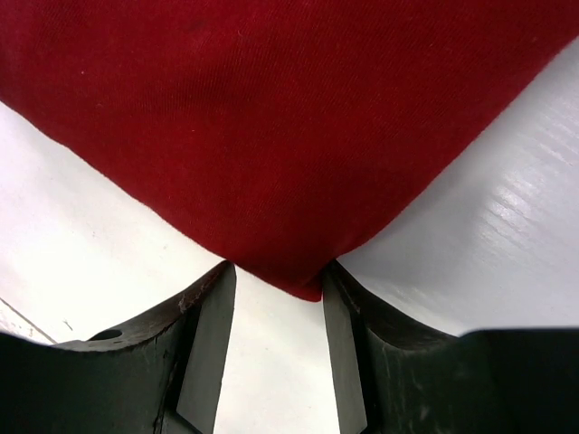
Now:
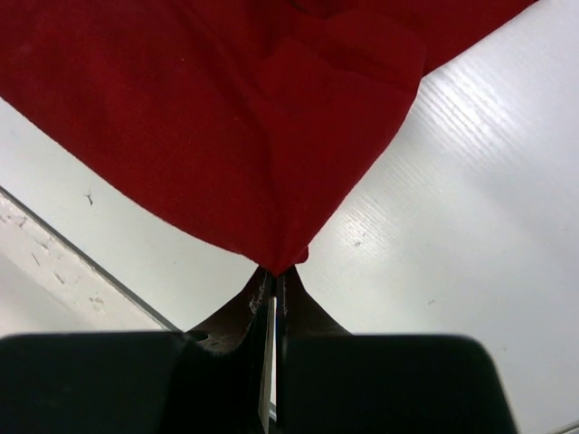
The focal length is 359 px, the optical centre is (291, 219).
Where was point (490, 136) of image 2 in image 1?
out of view
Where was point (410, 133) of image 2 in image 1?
hidden
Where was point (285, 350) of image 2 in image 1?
on the gripper
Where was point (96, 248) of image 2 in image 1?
hidden
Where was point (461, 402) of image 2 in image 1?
on the gripper
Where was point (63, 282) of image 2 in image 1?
hidden
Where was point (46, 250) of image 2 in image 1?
hidden
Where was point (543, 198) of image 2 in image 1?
out of view
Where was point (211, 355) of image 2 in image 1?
on the gripper
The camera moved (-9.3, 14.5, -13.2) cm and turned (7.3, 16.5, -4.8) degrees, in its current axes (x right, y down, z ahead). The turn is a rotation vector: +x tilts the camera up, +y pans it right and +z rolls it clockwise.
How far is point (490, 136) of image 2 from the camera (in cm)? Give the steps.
Match in image 1: out of view, so can't triangulate
Estimated depth ≈ 27.3 cm
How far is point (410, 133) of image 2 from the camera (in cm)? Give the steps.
Match in image 1: hidden, so can't triangulate
Estimated depth ≈ 28.6 cm
